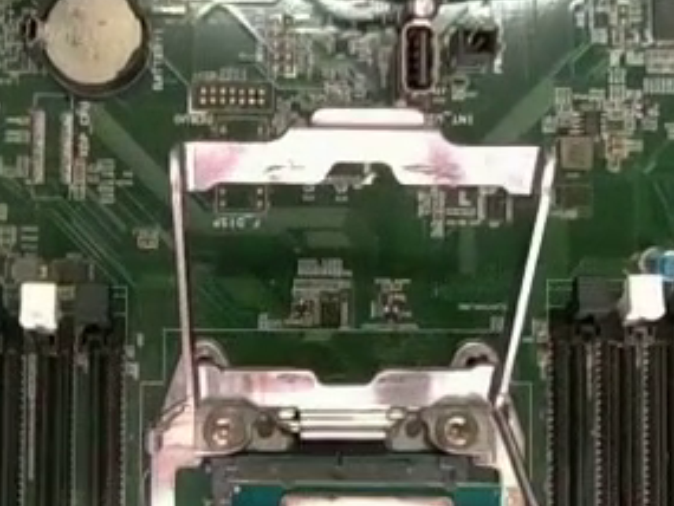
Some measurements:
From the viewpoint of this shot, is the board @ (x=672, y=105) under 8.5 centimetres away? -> No.
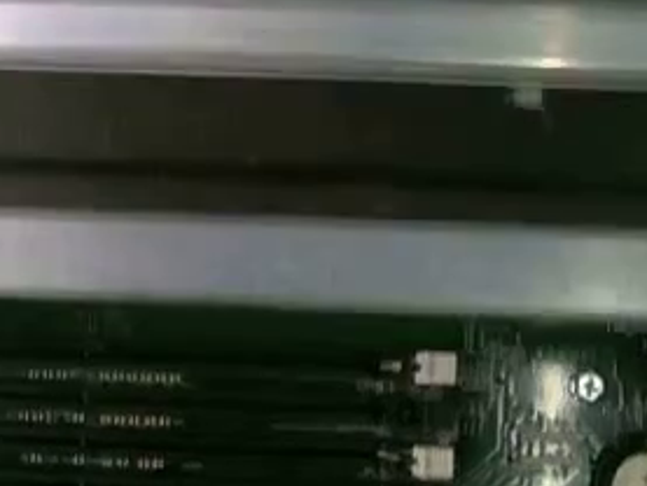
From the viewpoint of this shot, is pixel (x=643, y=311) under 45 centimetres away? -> Yes.
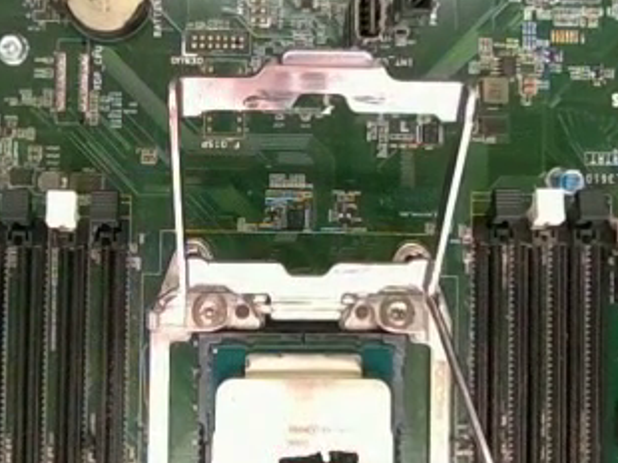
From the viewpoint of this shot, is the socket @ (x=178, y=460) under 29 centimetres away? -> Yes.
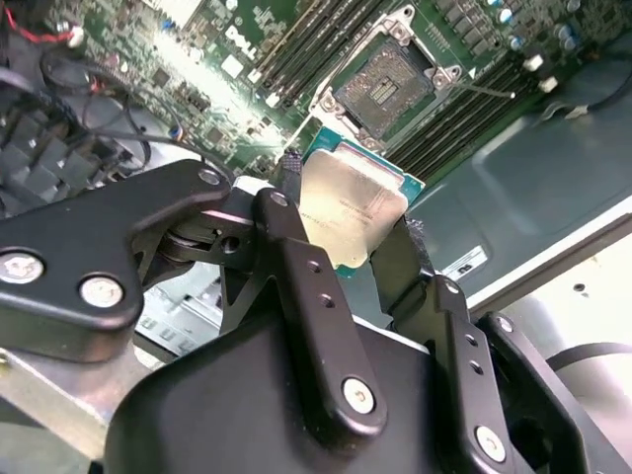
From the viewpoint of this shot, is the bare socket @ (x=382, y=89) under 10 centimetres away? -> No.
